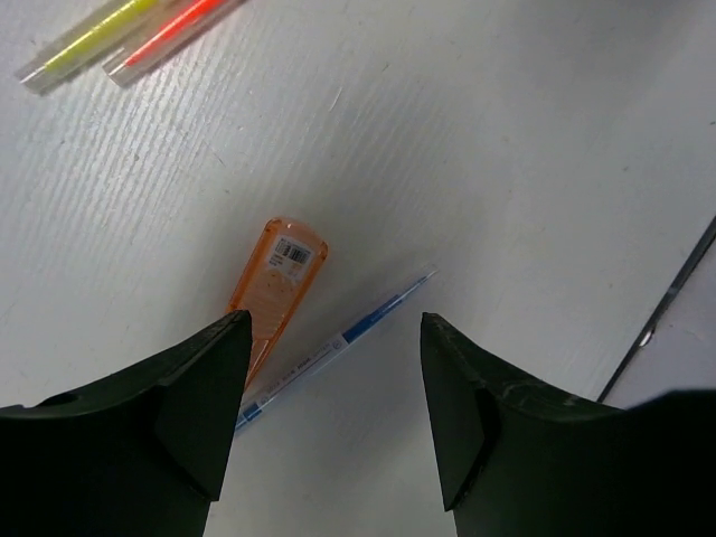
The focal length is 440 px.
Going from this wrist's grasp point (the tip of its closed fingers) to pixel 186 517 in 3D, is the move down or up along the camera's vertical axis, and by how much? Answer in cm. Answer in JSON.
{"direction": "down", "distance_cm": 3.6}

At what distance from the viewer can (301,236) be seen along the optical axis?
0.569ft

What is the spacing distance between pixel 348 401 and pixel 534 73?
0.17 metres

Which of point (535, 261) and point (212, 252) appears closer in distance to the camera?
point (212, 252)

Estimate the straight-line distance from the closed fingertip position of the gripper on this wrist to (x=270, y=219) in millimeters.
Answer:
54

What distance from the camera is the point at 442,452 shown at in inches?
4.47

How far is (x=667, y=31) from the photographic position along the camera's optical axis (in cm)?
19.9

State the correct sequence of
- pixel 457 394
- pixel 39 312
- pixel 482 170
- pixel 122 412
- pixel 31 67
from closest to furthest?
pixel 122 412 < pixel 457 394 < pixel 31 67 < pixel 39 312 < pixel 482 170

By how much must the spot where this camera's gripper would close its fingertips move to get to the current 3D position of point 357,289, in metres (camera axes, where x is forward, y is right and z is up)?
(0.047, 0.009, 0.009)

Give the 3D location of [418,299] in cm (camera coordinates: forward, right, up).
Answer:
(20.5, 3.2, -1.2)

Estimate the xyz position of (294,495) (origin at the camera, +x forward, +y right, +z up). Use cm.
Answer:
(21.8, -2.7, -11.1)

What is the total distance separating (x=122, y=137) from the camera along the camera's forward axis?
0.16m

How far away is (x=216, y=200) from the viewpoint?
173mm

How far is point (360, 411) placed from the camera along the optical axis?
0.21m

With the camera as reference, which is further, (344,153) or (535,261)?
(535,261)

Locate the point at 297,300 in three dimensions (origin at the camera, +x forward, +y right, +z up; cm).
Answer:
(18.2, -2.2, -1.1)

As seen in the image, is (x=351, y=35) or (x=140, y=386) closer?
(x=140, y=386)

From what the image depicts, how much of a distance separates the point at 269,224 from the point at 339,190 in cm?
3.3

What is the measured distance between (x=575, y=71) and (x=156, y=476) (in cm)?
21.9

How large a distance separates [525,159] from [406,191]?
0.192 ft

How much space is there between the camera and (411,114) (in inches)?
7.17

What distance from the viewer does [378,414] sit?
0.22m

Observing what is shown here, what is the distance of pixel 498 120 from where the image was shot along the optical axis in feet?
0.63

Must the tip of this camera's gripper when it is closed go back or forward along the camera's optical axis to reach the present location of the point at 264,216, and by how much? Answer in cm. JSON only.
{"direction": "forward", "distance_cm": 3.0}

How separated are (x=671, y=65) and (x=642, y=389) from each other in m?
0.17

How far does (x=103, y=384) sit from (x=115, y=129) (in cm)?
11.1

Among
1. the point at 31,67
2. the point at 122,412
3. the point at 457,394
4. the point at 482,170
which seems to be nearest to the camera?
the point at 122,412
